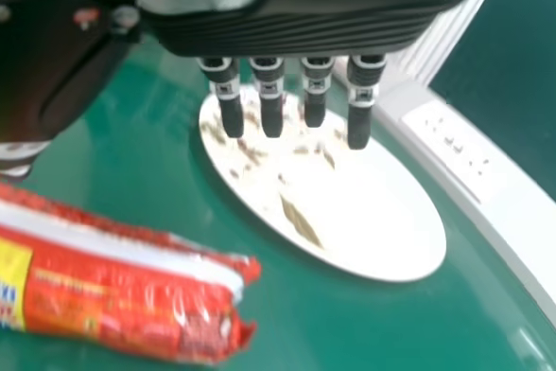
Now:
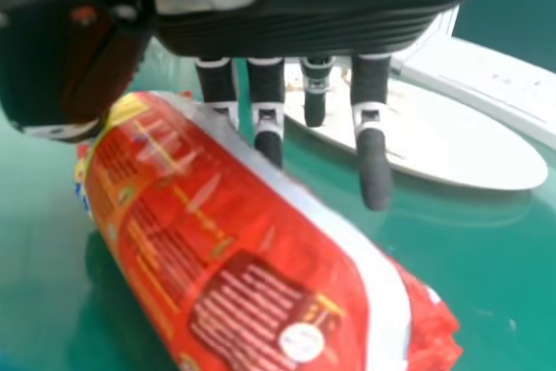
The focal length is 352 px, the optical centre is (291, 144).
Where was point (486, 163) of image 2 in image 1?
[389, 237]
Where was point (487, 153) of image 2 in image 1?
[396, 226]
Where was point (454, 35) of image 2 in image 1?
[430, 86]
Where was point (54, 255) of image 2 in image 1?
out of view
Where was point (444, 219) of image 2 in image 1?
[306, 294]
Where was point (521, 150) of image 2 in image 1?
[431, 231]
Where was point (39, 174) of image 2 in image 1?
out of view
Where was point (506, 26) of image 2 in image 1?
[479, 95]
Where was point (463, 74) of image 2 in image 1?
[421, 129]
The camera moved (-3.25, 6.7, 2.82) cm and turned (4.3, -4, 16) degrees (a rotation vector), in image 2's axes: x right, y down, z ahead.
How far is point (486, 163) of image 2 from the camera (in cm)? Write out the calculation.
In image 1: (389, 237)
Lens distortion: too large to triangulate
Depth ≈ 29.6 cm
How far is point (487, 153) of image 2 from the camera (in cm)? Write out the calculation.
In image 1: (396, 226)
Lens distortion: too large to triangulate
Depth ≈ 31.9 cm
